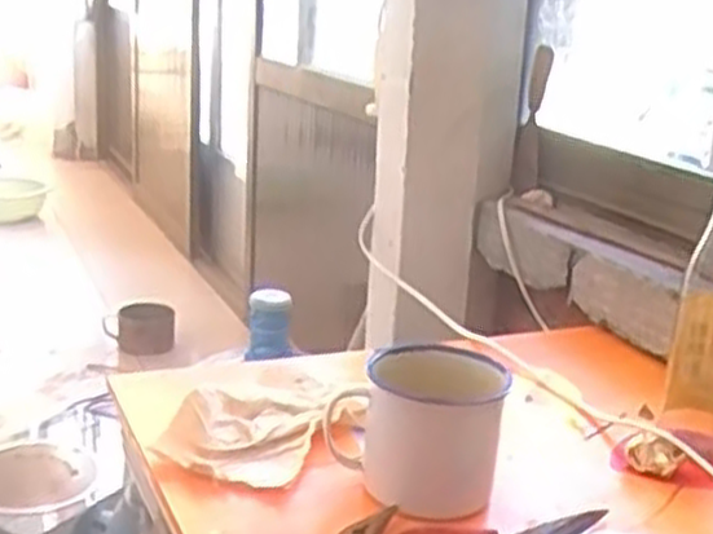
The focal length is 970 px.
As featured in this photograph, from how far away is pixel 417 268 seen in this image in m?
1.254

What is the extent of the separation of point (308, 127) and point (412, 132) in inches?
39.73

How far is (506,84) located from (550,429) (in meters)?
0.500

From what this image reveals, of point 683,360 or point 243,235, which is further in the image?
point 243,235

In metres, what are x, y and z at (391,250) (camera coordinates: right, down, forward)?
(0.045, -0.022, 1.247)

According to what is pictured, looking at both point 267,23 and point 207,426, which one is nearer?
point 207,426

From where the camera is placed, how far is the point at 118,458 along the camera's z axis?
163.2 cm

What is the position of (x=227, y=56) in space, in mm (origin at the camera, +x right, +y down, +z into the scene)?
(-256, -417, 1908)

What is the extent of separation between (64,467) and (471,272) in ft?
2.607

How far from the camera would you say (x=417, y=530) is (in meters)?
0.672

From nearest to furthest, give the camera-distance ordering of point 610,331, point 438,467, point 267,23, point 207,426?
point 438,467, point 207,426, point 610,331, point 267,23

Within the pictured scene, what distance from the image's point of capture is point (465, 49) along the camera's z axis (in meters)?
1.130

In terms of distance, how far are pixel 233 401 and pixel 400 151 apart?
0.483 meters

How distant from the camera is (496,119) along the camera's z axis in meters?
1.183

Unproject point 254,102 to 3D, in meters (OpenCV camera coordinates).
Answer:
(-0.221, -0.355, 2.085)

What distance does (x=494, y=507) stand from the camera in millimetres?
713

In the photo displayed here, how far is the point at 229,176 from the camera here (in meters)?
2.418

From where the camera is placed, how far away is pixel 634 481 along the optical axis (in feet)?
2.522

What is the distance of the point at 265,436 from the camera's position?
76.3 centimetres

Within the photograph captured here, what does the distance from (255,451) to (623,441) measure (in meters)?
0.310

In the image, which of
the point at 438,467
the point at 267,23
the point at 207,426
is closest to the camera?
the point at 438,467

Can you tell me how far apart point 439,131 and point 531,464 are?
0.497 meters

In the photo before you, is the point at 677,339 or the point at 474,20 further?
the point at 474,20
